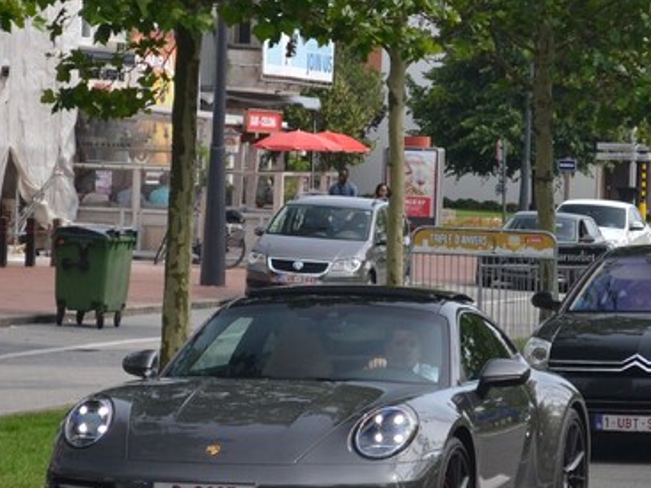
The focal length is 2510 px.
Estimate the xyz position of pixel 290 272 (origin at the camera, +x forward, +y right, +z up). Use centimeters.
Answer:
(3809, -54, -43)

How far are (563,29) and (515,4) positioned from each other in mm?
988

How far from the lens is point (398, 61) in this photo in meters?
25.2

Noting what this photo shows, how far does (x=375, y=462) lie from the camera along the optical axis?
10.7 m

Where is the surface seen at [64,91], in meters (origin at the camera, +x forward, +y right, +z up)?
(19.15, -1.99, 1.17)

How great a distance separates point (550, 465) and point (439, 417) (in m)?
1.76

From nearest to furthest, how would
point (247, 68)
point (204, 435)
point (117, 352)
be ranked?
point (204, 435) → point (117, 352) → point (247, 68)

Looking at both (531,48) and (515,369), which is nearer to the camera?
(515,369)

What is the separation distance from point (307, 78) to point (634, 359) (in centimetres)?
4840

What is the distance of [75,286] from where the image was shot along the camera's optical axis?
32359 millimetres

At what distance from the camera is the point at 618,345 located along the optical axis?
1780cm

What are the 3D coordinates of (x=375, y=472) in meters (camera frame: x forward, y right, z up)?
(10.62, 0.21, -0.97)

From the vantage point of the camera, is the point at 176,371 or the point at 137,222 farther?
the point at 137,222

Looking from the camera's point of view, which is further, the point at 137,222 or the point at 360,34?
the point at 137,222

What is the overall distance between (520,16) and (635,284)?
911 cm

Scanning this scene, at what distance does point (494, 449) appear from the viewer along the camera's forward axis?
11.8m

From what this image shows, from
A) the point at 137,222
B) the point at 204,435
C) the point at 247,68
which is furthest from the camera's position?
the point at 247,68

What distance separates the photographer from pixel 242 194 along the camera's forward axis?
62.1m

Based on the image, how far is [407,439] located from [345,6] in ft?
25.0

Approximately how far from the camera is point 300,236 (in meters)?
39.0

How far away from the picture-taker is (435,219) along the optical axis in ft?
167

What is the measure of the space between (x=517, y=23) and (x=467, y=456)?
16972 millimetres

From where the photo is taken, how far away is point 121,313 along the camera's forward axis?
3349cm
